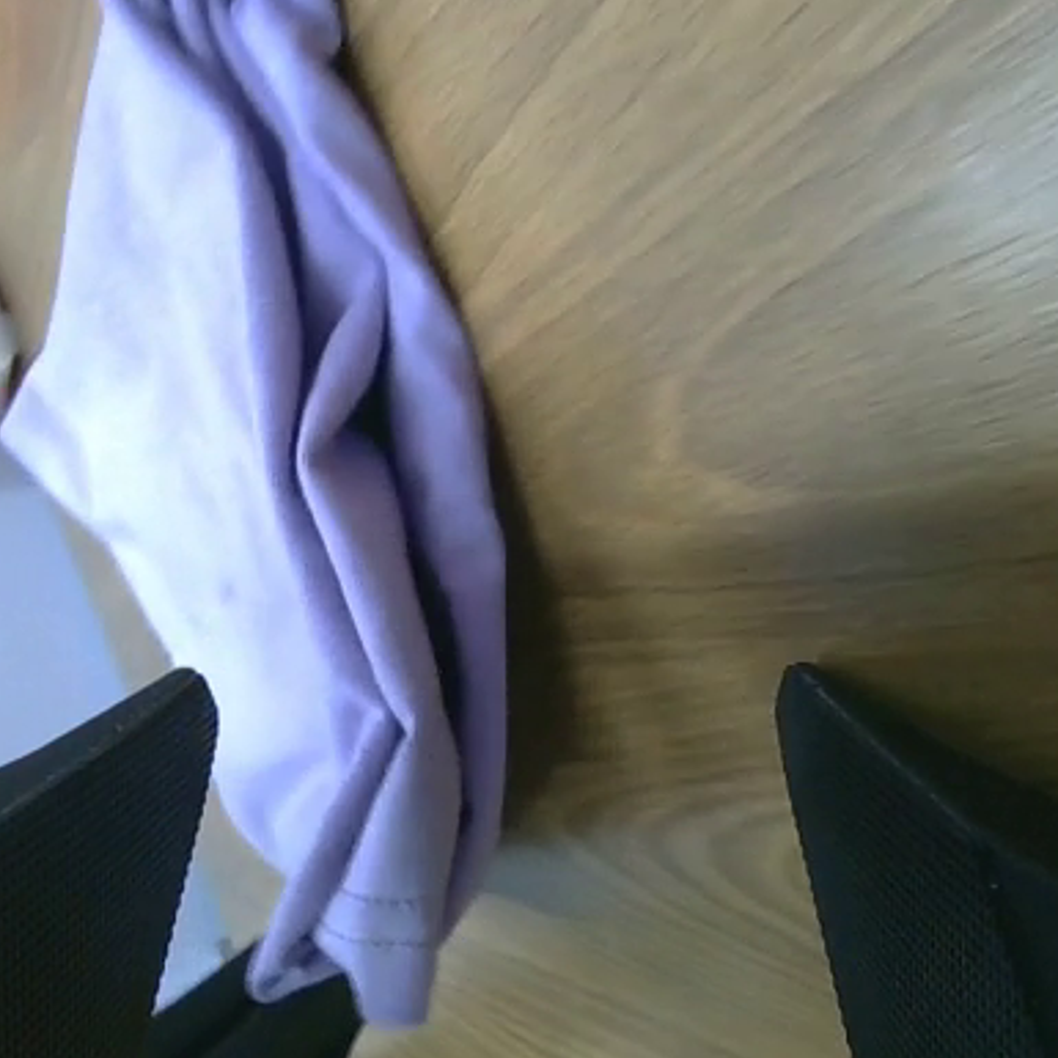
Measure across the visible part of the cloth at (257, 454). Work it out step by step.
Actual size: about 18.3 cm
Edge pixels: (105, 11), (433, 967)
Size in pixels = sqrt((433 - 105)^2 + (967 - 11)^2) = 1011 px
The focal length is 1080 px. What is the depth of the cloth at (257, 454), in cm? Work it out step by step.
Distance = focal length * actual size / size in pixels = 1080 * 18.3 / 1011 = 19.5 cm
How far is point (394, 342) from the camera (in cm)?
18.9
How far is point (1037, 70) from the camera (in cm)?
9.4
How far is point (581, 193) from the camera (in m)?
0.153
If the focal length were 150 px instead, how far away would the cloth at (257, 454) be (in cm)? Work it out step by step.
Distance = focal length * actual size / size in pixels = 150 * 18.3 / 1011 = 2.7 cm
